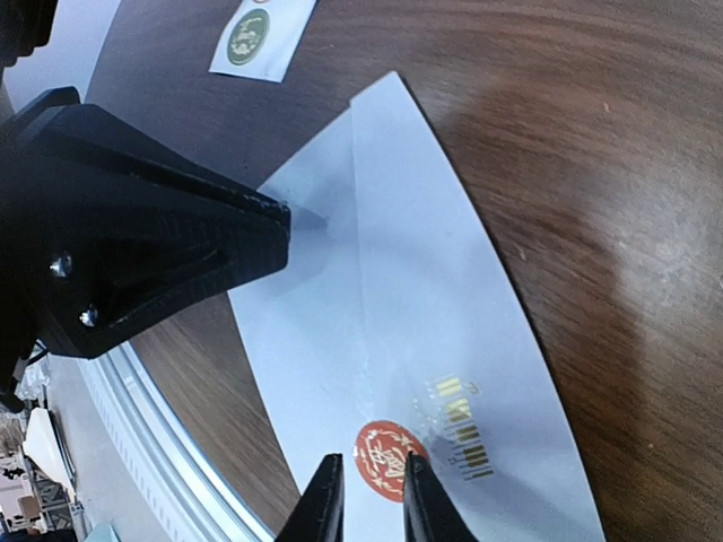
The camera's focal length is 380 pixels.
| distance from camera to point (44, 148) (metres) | 0.074 |
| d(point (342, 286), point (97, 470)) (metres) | 0.448 |
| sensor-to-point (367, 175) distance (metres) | 0.124 |
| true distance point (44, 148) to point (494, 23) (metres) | 0.136 |
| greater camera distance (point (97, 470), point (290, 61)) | point (97, 470) |
